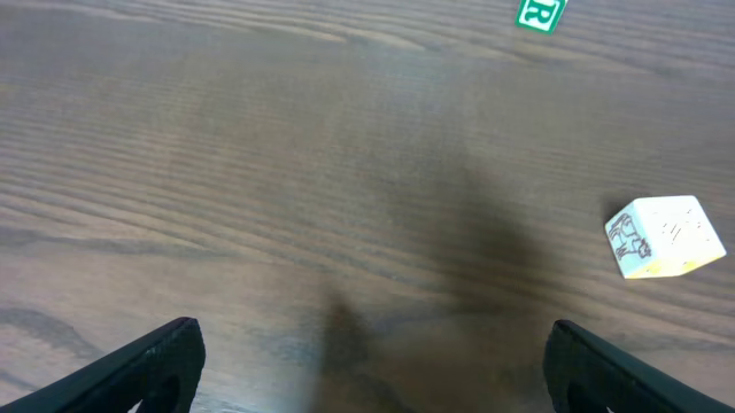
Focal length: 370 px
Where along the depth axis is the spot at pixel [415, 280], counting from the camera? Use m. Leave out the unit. 0.192
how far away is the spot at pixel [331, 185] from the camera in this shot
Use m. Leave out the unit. 0.221
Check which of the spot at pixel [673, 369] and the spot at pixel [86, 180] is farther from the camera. spot at pixel [86, 180]
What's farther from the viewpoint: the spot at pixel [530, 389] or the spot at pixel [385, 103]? spot at pixel [385, 103]
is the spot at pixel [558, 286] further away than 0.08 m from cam yes
